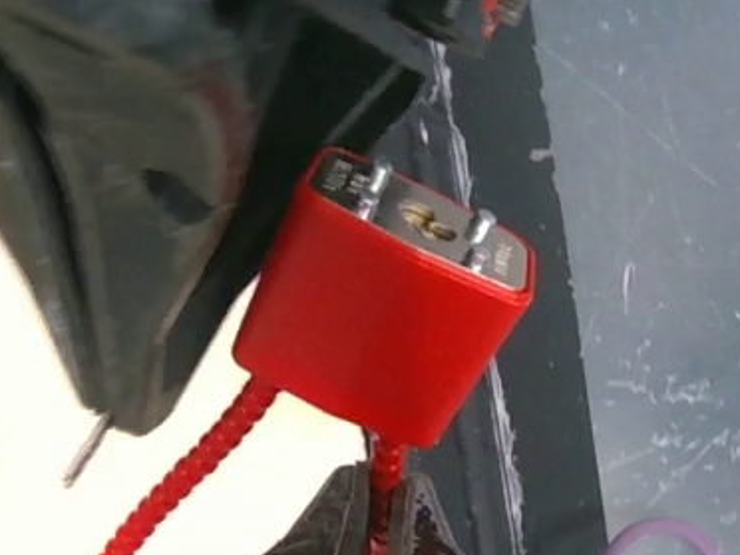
Looking at this photo, is the spot at pixel column 347, row 126 or the spot at pixel column 0, row 156 farther from where the picture was taken?
the spot at pixel column 347, row 126

Does the spot at pixel column 661, row 382 appear closer to the camera than the spot at pixel column 78, row 154 in this picture? Yes or no?
no

Which is the closer of the two, the spot at pixel column 723, row 156 or the spot at pixel column 28, row 506?
the spot at pixel column 28, row 506

camera to the spot at pixel column 22, row 303 distance pls
32.9 centimetres

Give an estimate of the distance between the spot at pixel column 0, row 156 and the spot at pixel column 78, row 154.
1.1 centimetres

